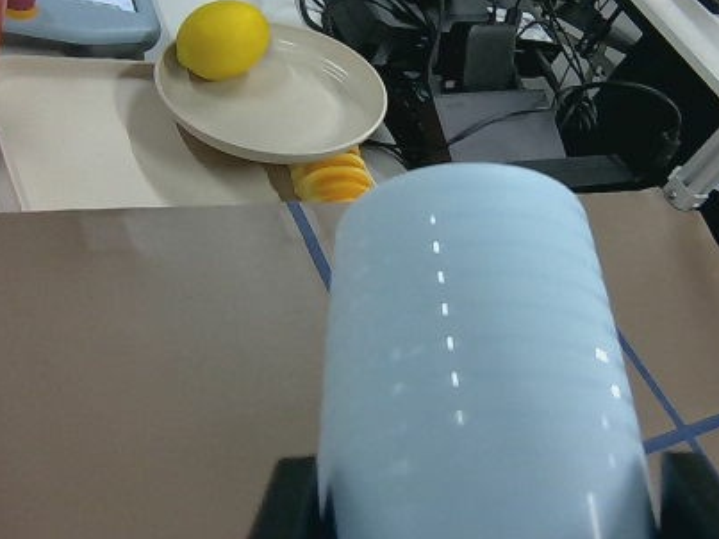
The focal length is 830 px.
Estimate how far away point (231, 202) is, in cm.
65.9
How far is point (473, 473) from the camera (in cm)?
13.0
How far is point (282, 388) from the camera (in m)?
0.472
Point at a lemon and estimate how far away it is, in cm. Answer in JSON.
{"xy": [225, 36], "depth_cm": 70.3}
